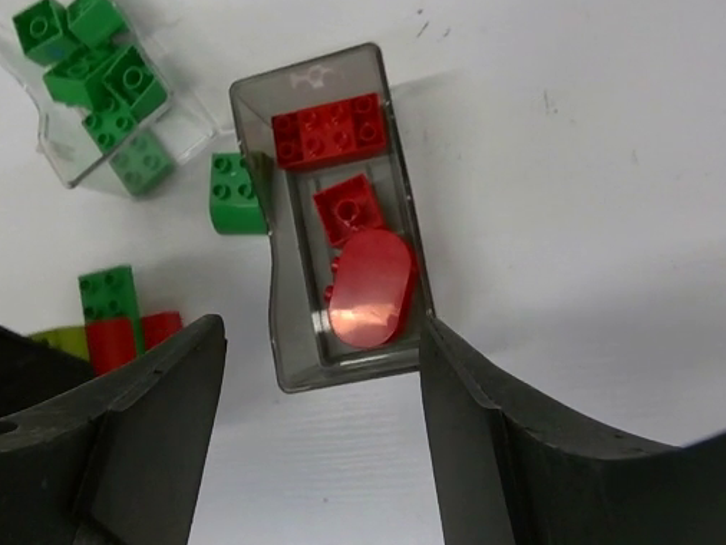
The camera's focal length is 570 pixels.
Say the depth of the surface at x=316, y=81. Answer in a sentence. That's 29.2 centimeters.
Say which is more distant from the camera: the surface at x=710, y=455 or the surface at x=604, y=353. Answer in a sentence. The surface at x=604, y=353 is farther.
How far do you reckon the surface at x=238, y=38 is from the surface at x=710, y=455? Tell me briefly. Roughly 37.2 centimeters in a straight line.
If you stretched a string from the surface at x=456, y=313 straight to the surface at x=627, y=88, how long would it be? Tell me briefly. roughly 15.6 centimeters
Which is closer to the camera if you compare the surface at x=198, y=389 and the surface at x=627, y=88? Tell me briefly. The surface at x=198, y=389, I think.
